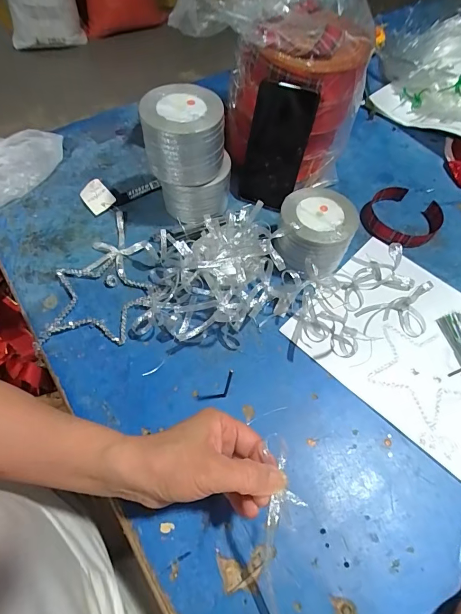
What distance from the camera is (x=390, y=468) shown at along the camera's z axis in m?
0.391

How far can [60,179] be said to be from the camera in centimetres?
57.3

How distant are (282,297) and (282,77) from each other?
0.268m

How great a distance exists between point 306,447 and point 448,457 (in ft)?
0.471

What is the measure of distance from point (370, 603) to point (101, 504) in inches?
11.43

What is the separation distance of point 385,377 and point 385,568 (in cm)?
18.0

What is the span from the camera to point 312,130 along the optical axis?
19.38 inches

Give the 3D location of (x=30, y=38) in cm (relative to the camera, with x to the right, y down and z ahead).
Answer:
(-100.6, -135.2, 180.9)

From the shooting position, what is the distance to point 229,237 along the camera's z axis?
45.7 cm

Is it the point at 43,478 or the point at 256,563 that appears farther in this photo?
the point at 256,563

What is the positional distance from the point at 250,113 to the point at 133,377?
0.375 m

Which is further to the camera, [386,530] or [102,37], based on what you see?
[102,37]

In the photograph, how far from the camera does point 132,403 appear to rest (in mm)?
407

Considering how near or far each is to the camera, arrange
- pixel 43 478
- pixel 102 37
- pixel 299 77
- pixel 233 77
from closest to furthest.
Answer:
1. pixel 43 478
2. pixel 299 77
3. pixel 233 77
4. pixel 102 37

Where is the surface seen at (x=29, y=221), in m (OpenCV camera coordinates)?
(-0.291, -0.125, 0.531)

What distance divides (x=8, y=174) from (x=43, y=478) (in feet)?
1.470

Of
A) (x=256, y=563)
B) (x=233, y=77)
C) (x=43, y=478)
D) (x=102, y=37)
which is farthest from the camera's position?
(x=102, y=37)

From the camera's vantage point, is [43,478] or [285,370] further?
[285,370]

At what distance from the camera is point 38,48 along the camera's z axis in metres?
1.851

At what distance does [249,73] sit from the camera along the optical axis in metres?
0.477

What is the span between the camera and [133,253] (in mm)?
497

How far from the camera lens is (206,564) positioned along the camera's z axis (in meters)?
0.344

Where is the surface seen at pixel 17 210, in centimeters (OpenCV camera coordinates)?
(-30.9, -14.0, 53.1)
